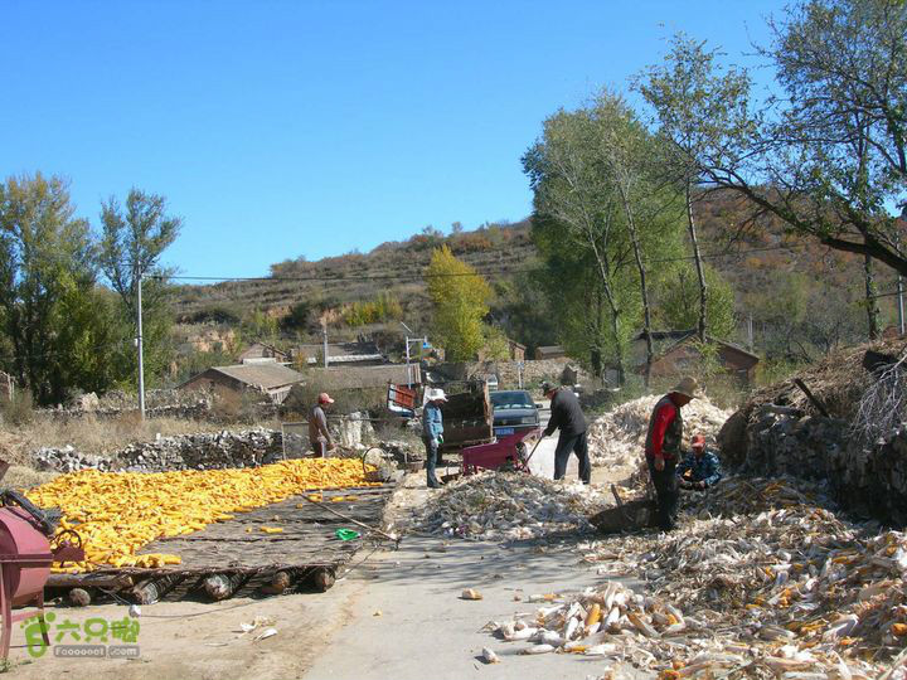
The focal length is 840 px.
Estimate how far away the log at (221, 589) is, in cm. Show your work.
Endpoints: (201, 587), (240, 587)
Actual size ~ 36.6 cm
Size in pixels = 240 - 201 = 39 px
Distance from the camera = focal length * actual size / size in pixels = 840 * 36.6 / 39 = 788.3 cm
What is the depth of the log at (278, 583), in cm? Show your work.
Endpoints: (262, 586), (291, 586)
Actual size ~ 28.1 cm
Size in pixels = 291 - 262 = 29 px
Distance from the camera = focal length * actual size / size in pixels = 840 * 28.1 / 29 = 813.9 cm
